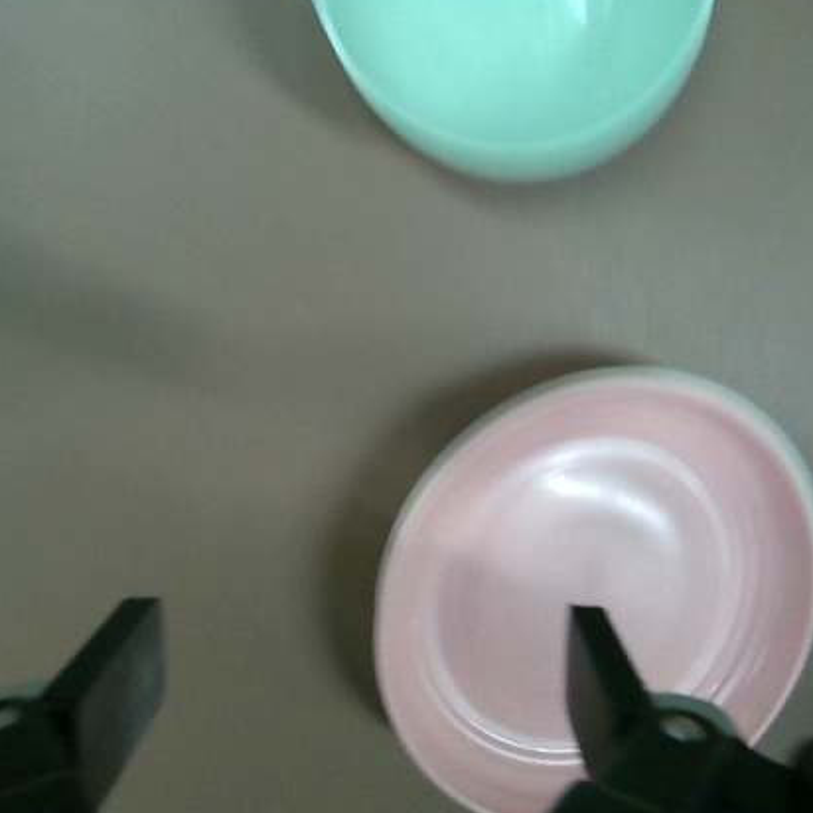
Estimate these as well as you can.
Along the gripper's pointing direction, the pink plate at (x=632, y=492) lies ahead of the fingertips by 6 in.
To line up with the pink plate, the gripper must shift right.
